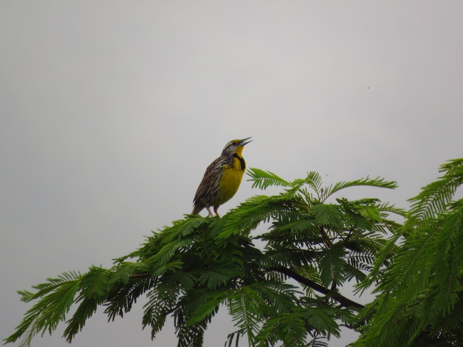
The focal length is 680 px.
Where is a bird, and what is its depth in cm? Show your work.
Position in the image: (220, 178)
Opposite edges: (196, 214), (247, 137)
Size in pixels = √((247 − 196)² + (214 − 137)²) = 92 px
Actual size ≈ 18.0 cm
Depth = focal length × actual size / size in pixels = 680 × 18.0 / 92 = 133.0 cm
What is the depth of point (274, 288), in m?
0.804
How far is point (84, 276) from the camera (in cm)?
80.6
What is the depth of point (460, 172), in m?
0.652
